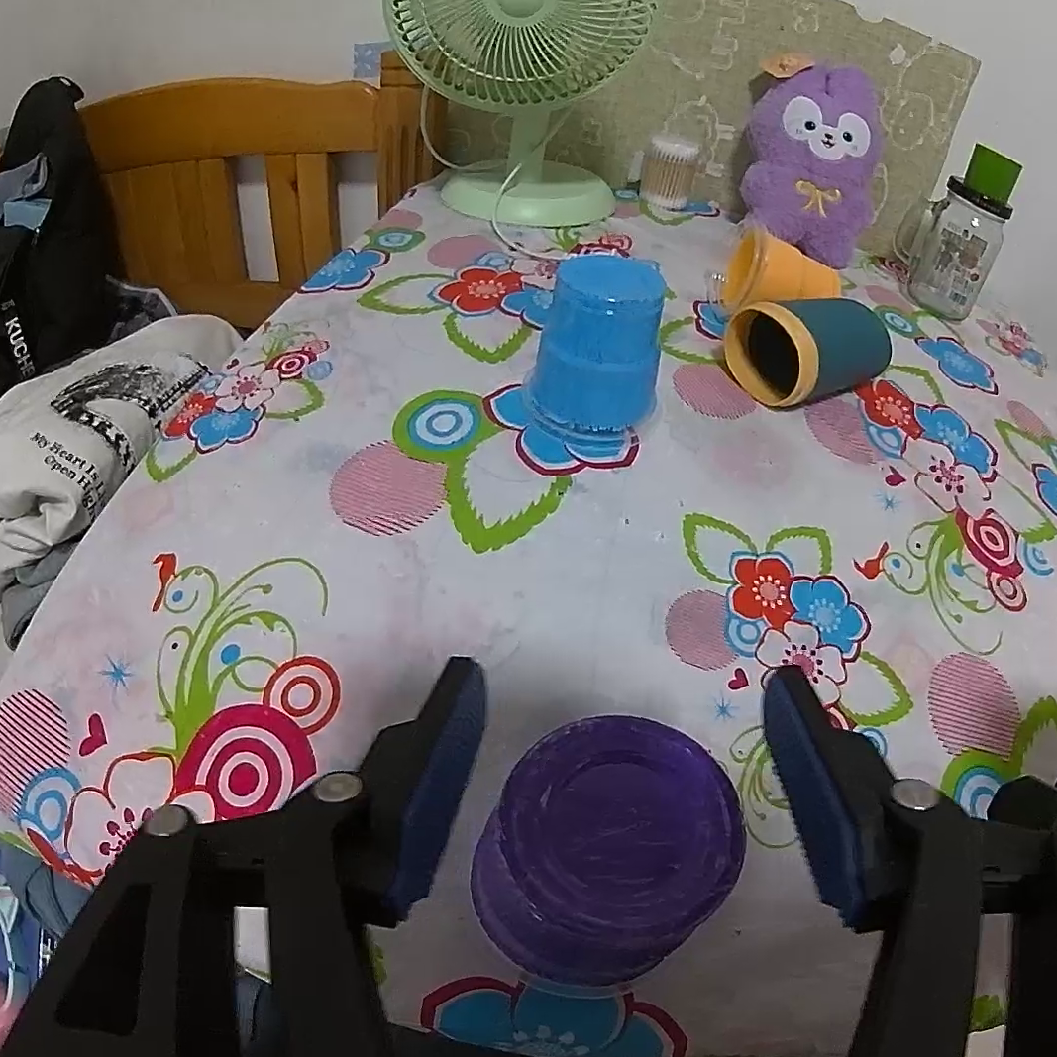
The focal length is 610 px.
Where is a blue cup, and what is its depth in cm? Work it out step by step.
Location: (593, 382)
Edges: (586, 440), (603, 255)
Size in the image = √((603 - 586)² + (440 - 255)²) = 186 px
Real size ≈ 9.5 cm
Distance from the camera = focal length × real size / size in the image = 610 × 9.5 / 186 = 31.2 cm
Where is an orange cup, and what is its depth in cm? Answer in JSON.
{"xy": [764, 266], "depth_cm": 38.6}
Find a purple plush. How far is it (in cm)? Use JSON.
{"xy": [813, 132], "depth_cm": 48.3}
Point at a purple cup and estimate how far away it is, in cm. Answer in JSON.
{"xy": [610, 843], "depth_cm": 11.1}
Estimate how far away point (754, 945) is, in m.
0.16
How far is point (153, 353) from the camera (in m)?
0.46
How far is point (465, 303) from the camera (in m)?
0.39
